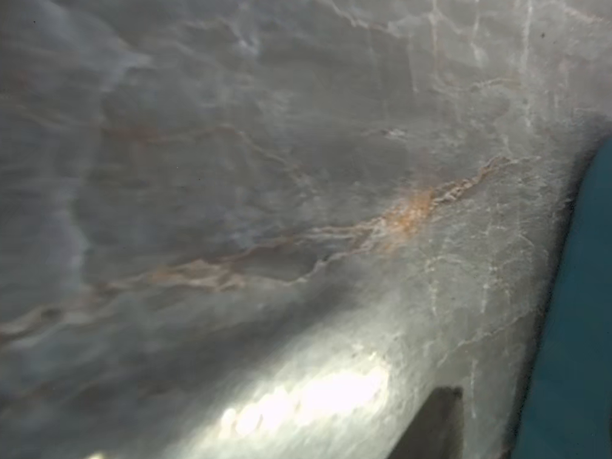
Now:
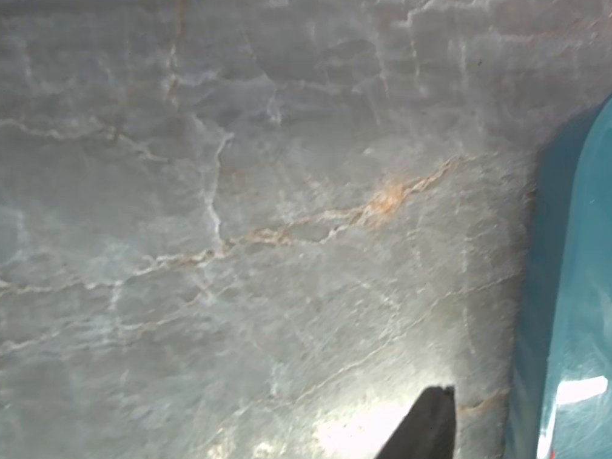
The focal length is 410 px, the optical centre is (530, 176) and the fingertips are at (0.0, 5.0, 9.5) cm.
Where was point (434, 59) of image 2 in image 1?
[498, 12]
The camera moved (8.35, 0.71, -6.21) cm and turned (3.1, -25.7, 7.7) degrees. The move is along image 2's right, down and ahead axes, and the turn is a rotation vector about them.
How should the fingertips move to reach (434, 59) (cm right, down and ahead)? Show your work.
Match in image 1: (498, 12)
Lens distortion: small
Without the rotation = (498, 12) rotated by (-3.1, 25.7, -7.7) degrees = (665, 22)
Parallax in x = 665 − 434 = 231 px
Pixels from centre = 665 − 530 = 135 px
Depth = (focal length × move right − pixels from centre × move ahead) ÷ parallax = (410 × 8.35 − 135 × (-6.21)) ÷ 231 = (3423.5 − (-838.35)) ÷ 231 = 4261.85 ÷ 231 = 18.4 cm
Right of the camera ≈ -4.3 cm
Down from the camera ≈ -5.0 cm
Offset = (right, down, depth) − fingertips = (-4.3, -5.0, 18.4) − (0.0, 5.0, 9.5) = (-4.3, -10.0, 8.9) cm
If I closed now, would that point be between the fingertips? no
